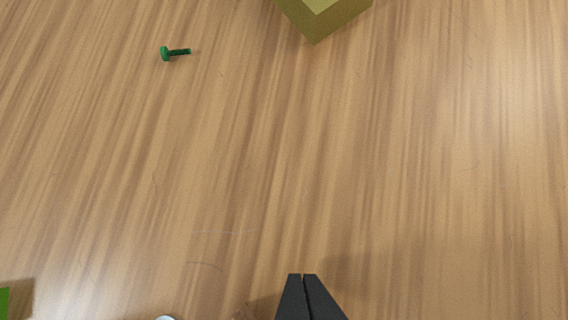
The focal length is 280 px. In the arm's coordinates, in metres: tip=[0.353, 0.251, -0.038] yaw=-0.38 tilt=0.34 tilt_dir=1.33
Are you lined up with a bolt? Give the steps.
Bolt: at (172, 52)
Where the gripper would land: (301, 279)
Error right in the picture ≈ -0.085 m
Error up in the picture ≈ 0.140 m
Picture right, in the arm's axes = (cos(yaw), sin(yaw)) = (cos(-0.38), sin(-0.38)) = (0.929, -0.371)
Picture up, in the arm's axes = (-sin(yaw), cos(yaw)) = (0.371, 0.929)
Move = error right × picture right + error up × picture up = -0.085 × (0.929, -0.371) + 0.140 × (0.371, 0.929) = (-0.027, 0.162) m
Target = tip + move = (0.353, 0.251) + (-0.027, 0.162) = (0.326, 0.413) m
Distance to move = √((-0.027)² + 0.162²) = 0.164 m
Lined up (within 0.02 m)? 0.164 ≥ 0.02, so no
